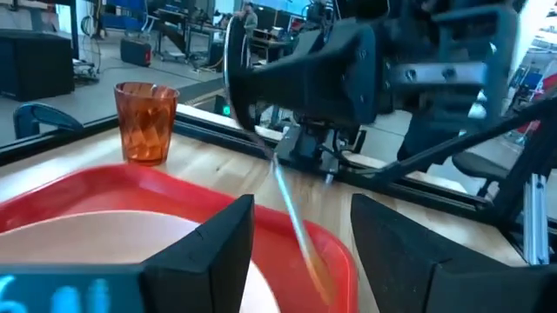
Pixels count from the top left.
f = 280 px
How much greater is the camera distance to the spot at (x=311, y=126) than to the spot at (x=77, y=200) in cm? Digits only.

19.2

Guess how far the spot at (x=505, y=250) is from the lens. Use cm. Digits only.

44.1

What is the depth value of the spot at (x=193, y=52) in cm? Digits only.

490.7

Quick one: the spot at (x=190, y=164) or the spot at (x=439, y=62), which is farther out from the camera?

spot at (x=190, y=164)

